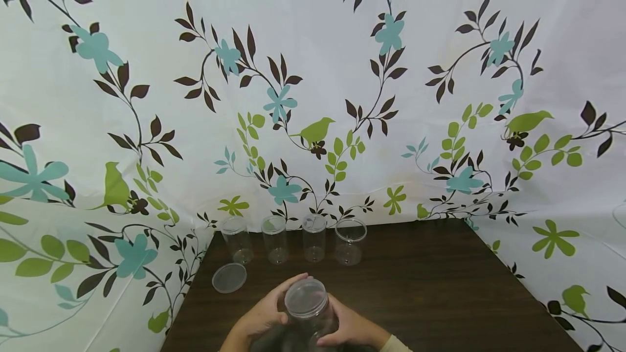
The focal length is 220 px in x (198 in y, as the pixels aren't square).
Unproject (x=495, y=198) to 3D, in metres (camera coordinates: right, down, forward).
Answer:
(0.614, 0.087, 0.766)

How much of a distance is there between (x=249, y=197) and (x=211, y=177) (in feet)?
0.587

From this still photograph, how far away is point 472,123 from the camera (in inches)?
22.98

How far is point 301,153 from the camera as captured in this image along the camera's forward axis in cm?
60.0

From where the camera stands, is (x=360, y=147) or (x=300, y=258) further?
(x=300, y=258)

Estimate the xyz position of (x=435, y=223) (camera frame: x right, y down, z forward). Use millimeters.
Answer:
(491, 218, 921)

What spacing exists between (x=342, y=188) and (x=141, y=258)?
0.535 m

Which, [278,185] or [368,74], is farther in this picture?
[278,185]

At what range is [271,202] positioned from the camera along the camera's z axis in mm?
786

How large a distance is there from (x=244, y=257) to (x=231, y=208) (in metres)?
0.195

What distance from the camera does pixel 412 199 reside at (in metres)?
0.808

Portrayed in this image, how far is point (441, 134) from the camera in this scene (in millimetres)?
607

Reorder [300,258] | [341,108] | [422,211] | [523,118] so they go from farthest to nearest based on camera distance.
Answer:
[422,211]
[300,258]
[523,118]
[341,108]

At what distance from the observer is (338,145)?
586 millimetres

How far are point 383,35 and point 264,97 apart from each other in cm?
28.3

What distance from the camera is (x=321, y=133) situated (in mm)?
560

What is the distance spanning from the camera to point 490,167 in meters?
0.663

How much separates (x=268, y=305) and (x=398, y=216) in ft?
1.855

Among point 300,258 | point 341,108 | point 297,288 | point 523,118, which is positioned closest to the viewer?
point 297,288

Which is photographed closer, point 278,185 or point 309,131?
point 309,131

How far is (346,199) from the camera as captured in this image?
0.735m

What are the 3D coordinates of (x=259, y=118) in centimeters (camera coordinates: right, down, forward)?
(-13.5, -15.1, 53.2)

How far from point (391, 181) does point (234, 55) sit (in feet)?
1.903
